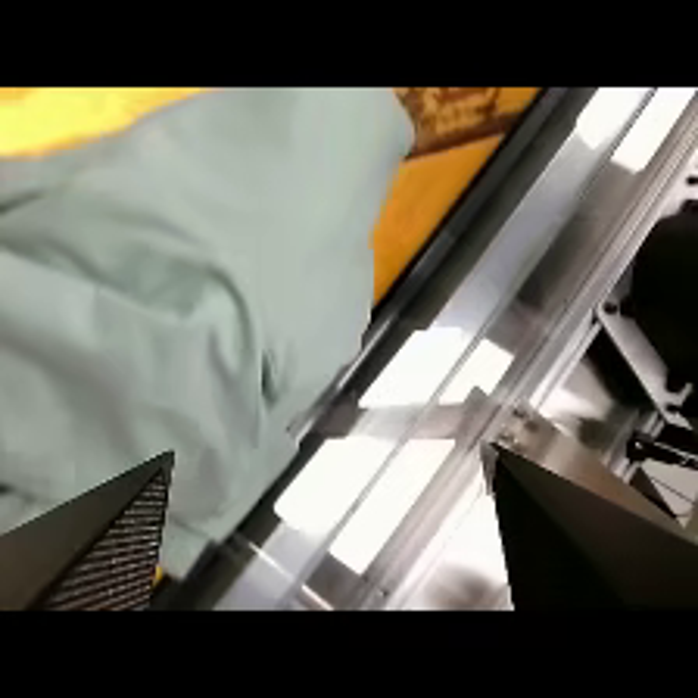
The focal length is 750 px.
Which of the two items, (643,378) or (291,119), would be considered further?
(643,378)

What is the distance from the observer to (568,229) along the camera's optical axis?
51.7cm

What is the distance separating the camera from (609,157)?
52.5 cm

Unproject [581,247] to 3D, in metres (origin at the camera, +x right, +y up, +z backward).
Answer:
(0.181, 0.080, -0.530)

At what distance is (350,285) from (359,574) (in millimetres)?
188

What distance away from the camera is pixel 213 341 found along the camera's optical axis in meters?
0.38

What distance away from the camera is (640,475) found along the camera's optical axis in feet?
1.97

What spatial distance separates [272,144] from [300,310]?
87 millimetres

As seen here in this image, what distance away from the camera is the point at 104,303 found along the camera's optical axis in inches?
13.57

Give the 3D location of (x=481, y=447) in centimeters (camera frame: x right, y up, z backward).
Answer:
(10.4, -5.7, -49.7)

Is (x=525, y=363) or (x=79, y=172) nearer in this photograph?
(x=79, y=172)

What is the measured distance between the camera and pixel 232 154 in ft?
1.20

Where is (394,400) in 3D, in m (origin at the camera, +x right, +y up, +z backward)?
(0.042, -0.024, -0.458)

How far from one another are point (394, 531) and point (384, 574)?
28 mm

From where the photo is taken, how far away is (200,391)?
1.255 ft

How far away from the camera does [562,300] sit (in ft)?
1.73

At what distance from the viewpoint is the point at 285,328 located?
40.3 centimetres

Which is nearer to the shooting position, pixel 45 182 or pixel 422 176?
pixel 45 182

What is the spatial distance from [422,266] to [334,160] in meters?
0.10

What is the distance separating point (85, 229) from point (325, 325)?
141 mm

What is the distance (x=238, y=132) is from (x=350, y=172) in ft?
0.23
